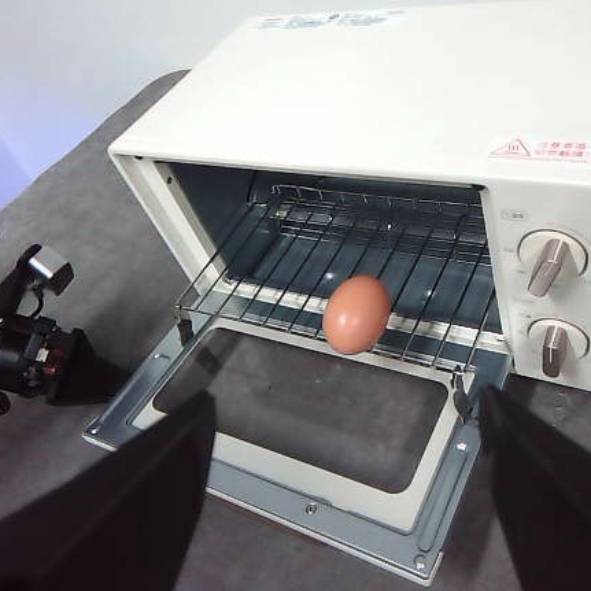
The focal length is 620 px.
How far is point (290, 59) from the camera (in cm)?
48.5
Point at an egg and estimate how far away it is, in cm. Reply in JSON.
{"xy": [358, 313], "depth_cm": 41.9}
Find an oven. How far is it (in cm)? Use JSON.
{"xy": [444, 85], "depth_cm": 39.6}
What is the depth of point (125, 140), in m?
0.462
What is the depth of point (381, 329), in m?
0.427
